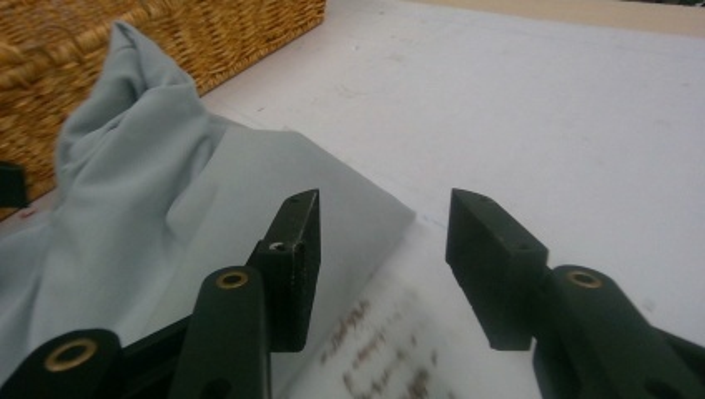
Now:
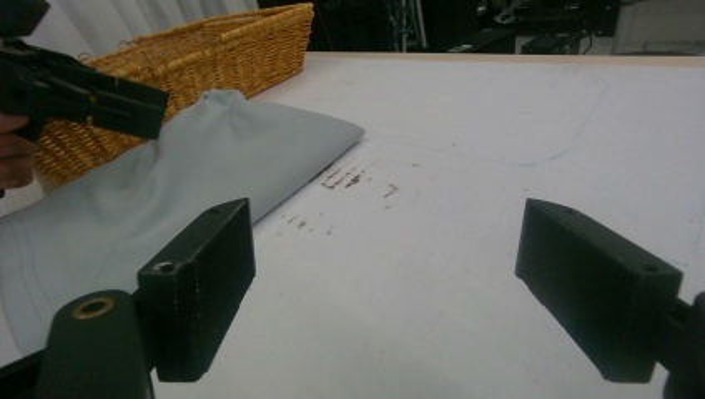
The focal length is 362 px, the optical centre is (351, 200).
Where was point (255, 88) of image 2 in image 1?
[248, 57]
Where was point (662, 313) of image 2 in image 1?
on the gripper
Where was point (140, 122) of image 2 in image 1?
moved
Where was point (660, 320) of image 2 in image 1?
on the gripper
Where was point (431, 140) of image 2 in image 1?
hidden
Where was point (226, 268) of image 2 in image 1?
on the gripper
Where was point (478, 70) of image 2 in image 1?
[643, 56]
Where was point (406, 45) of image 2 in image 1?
out of view
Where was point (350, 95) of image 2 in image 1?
[398, 90]
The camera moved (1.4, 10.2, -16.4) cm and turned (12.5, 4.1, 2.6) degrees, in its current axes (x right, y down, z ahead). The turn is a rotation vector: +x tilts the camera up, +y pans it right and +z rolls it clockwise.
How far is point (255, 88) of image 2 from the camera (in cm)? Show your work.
Match in image 1: (248, 57)
Lens distortion: small
With the camera's turn undone = (248, 57) rotated by (-12.5, -4.1, -2.6) degrees = (222, 145)
Shift in y = 145 − 88 = 57 px
Pixels from centre = 145 − 200 = -55 px
Depth = (focal length × move down − pixels from centre × move ahead) ÷ shift = (362 × 10.2 − (-55) × (-16.4)) ÷ 57 = (3692.4 − 902) ÷ 57 = 2790.4 ÷ 57 = 49.0 cm
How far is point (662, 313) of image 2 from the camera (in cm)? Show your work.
Match in image 1: it moves with the camera, so can't triangulate
Depth by eye ≈ 6.5 cm
